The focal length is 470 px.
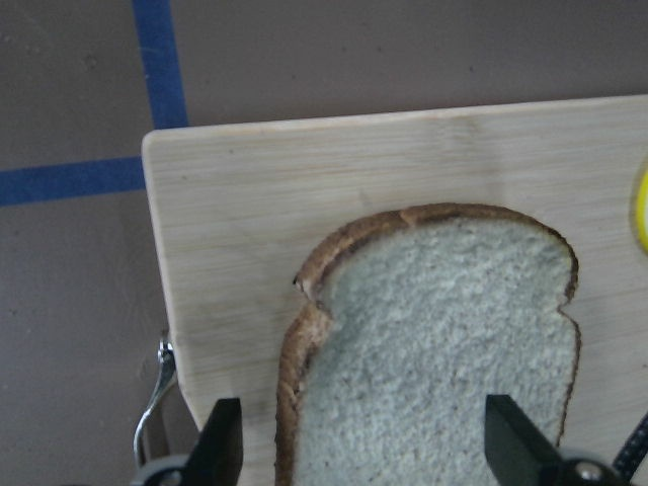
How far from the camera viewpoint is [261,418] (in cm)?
15.6

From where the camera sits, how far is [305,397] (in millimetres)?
145

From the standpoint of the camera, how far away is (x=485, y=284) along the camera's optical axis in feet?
0.492

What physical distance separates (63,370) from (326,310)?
0.088m

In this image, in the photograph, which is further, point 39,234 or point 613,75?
point 613,75

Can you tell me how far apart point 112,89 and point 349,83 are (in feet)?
0.231

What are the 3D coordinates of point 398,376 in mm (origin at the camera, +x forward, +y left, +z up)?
(153, -23, -43)

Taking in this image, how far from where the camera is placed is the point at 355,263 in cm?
13.9

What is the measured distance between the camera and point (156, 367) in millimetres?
157

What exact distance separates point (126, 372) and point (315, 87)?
0.365 ft

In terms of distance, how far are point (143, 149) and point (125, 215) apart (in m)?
0.025

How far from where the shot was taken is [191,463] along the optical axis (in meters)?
0.112

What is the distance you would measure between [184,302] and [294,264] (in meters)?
0.034

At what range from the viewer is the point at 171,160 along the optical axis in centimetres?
13.0

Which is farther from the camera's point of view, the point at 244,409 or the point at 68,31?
the point at 244,409

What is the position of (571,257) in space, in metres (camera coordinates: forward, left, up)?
(0.154, -0.080, -0.005)

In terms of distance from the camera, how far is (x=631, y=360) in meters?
0.193

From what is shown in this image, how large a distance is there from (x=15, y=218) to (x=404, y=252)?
0.376 ft

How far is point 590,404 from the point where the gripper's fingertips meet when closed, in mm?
103

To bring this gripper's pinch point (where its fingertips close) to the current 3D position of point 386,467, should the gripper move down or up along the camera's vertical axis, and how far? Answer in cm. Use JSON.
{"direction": "down", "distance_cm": 2.0}

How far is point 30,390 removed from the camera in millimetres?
150

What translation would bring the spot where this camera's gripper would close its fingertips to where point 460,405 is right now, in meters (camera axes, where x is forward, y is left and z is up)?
(0.000, -0.034, 0.002)

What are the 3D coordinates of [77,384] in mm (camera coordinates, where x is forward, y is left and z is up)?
(153, 81, -46)

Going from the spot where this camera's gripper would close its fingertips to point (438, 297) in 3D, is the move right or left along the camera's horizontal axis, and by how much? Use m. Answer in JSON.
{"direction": "right", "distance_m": 0.024}

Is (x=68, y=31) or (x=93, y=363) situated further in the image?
(x=93, y=363)
